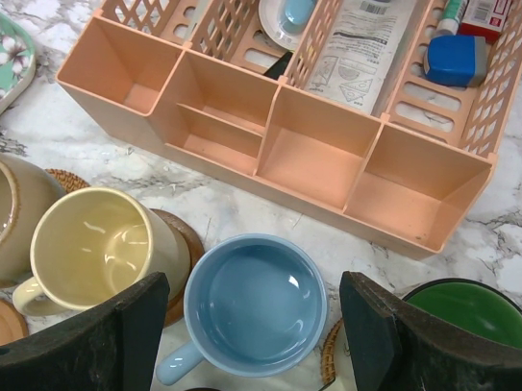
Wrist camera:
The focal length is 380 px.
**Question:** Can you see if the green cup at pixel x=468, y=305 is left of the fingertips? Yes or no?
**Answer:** no

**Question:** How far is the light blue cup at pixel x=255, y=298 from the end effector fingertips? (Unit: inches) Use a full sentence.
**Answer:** Measured from the fingertips, the light blue cup at pixel x=255, y=298 is 6.9 inches away.

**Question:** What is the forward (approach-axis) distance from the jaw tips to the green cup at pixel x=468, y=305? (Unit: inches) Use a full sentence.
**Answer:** Only counting the approach direction, the green cup at pixel x=468, y=305 is forward of the fingertip plane by 1.4 inches.

